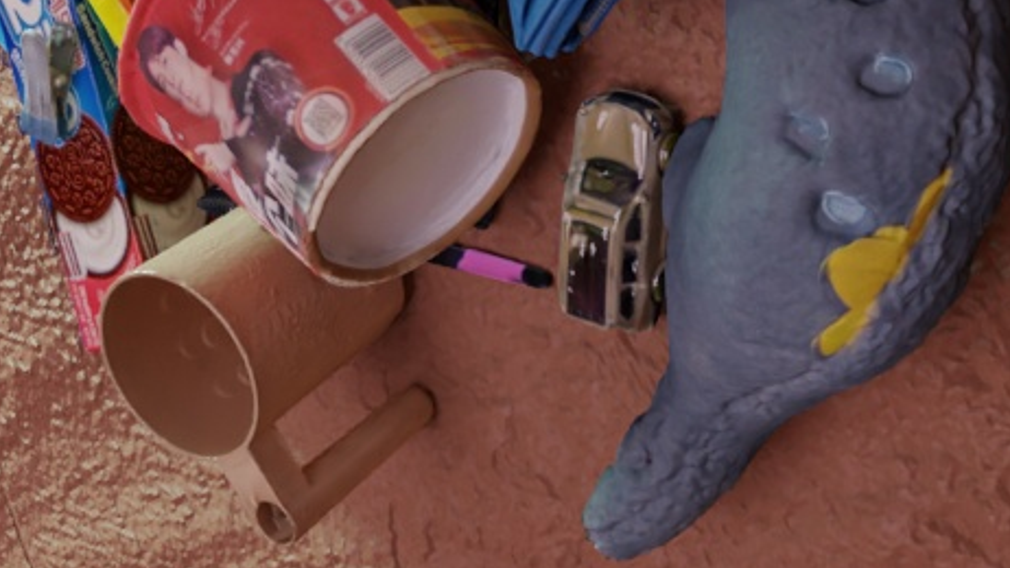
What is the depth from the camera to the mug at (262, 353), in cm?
82.4
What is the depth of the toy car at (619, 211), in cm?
74.6
